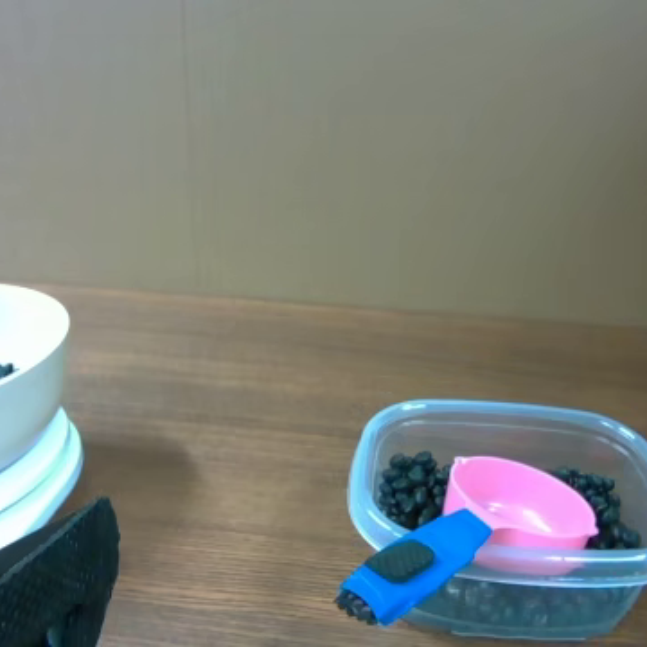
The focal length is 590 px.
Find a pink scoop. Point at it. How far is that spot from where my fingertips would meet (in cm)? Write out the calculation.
Where the fingertips would meet: pixel (400, 536), depth: about 9.5 cm
Pink scoop: pixel (558, 513), depth: about 30.4 cm
Forward = object depth - fingertip depth = 30.4 - 9.5 = 20.9 cm
Right of the fingertips: about 8.2 cm
Down from the fingertips: about 6.5 cm
Distance = sqrt(forward^2 + right^2 + down^2) = sqrt(20.9^2 + 8.2^2 + 6.5^2) = 23.4 cm
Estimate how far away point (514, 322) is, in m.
0.629
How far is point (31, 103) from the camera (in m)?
0.563
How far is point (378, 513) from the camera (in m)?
0.257
